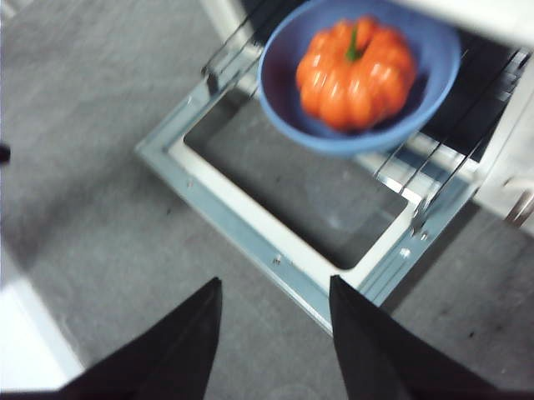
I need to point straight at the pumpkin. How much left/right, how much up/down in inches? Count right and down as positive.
[2.1, -2.4]

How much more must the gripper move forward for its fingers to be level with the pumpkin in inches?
6.3

